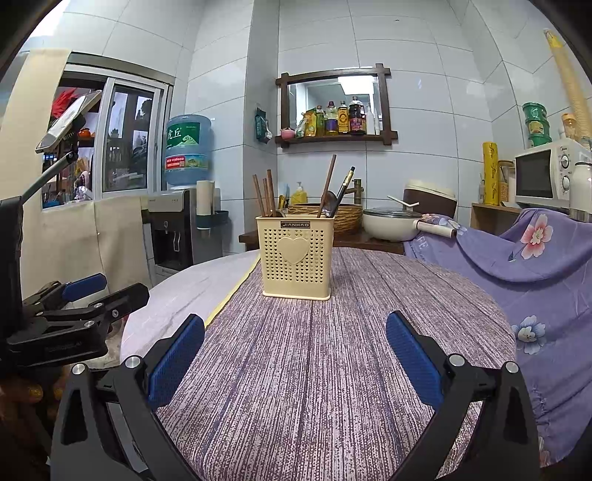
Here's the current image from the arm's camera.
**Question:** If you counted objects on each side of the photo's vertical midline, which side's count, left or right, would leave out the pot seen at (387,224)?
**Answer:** left

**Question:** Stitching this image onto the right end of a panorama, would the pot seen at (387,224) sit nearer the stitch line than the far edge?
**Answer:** no

